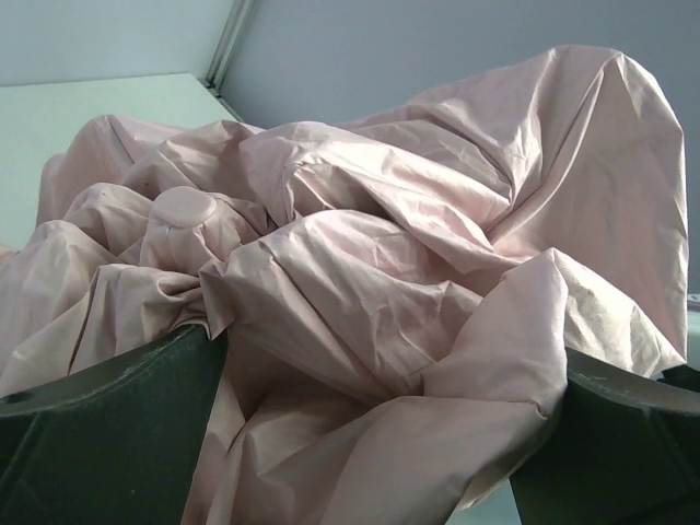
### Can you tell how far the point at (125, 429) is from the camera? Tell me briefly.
Depth: 85 mm.

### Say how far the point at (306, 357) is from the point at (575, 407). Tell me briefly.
Somewhere around 66 mm.

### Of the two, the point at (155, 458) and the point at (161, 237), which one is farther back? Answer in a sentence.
The point at (161, 237) is farther.

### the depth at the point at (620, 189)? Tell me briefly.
About 226 mm from the camera.

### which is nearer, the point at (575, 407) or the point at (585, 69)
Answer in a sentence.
The point at (575, 407) is closest.

